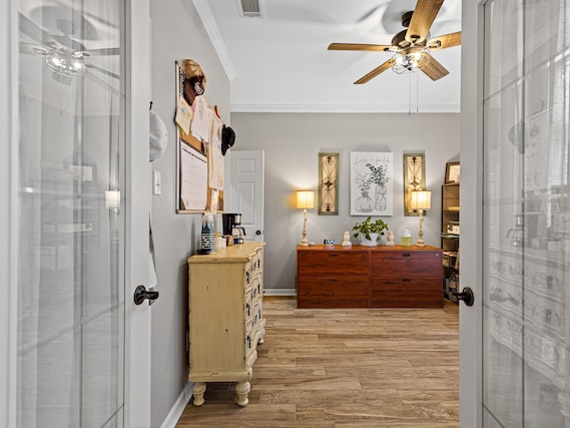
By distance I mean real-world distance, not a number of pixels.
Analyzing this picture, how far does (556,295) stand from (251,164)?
14.1 ft

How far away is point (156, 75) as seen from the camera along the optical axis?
181 cm

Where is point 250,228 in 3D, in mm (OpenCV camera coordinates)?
(-470, 194, 4798)

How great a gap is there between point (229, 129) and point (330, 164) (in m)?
1.89

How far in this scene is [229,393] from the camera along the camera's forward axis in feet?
7.65

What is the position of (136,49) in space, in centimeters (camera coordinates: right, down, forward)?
(-47, -52, 111)

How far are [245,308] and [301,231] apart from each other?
2794mm

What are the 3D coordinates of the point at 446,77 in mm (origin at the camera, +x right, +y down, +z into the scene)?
(1876, -1584, 3943)

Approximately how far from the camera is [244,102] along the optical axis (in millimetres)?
4797

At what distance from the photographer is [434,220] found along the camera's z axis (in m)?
4.88

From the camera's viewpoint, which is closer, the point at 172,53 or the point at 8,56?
the point at 8,56

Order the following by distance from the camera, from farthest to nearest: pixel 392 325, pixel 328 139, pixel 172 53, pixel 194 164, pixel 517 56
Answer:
pixel 328 139 → pixel 392 325 → pixel 194 164 → pixel 172 53 → pixel 517 56

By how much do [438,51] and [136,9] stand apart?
10.3 ft

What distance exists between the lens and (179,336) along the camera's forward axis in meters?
2.15

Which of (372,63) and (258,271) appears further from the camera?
(372,63)

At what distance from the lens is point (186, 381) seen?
7.39 ft

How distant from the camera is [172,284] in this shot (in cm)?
203

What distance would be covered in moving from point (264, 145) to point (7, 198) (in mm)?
4419

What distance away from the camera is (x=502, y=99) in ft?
3.08

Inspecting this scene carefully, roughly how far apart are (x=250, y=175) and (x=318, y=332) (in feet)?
7.63

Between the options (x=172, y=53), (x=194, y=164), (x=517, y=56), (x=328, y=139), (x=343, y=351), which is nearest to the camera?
(x=517, y=56)

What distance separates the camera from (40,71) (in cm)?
73
